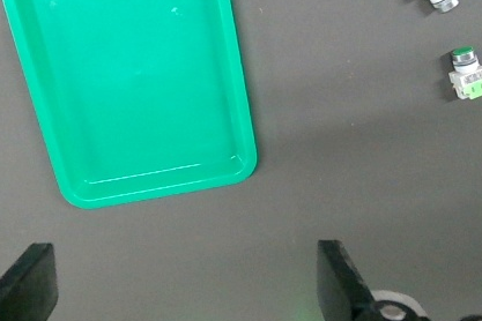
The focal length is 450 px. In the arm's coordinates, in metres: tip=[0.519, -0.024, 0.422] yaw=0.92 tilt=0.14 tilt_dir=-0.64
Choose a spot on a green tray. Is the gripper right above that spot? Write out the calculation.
Green tray: at (121, 19)
Spot straight below the gripper: (207, 74)
Error right in the picture ≈ -0.106 m
Error up in the picture ≈ 0.074 m
Picture right, in the arm's axes = (cos(yaw), sin(yaw)) = (cos(0.92), sin(0.92)) = (0.606, 0.796)
Picture up, in the arm's axes = (-sin(yaw), cos(yaw)) = (-0.796, 0.606)
Move = error right · picture right + error up · picture up = -0.106 · (0.606, 0.796) + 0.074 · (-0.796, 0.606) = (-0.123, -0.040) m
Goal = tip + move = (0.519, -0.024) + (-0.123, -0.040) = (0.396, -0.064) m
Length of the move = √((-0.123)² + (-0.040)²) = 0.129 m
Lined up (within 0.02 m)? 0.129 ≥ 0.02, so no
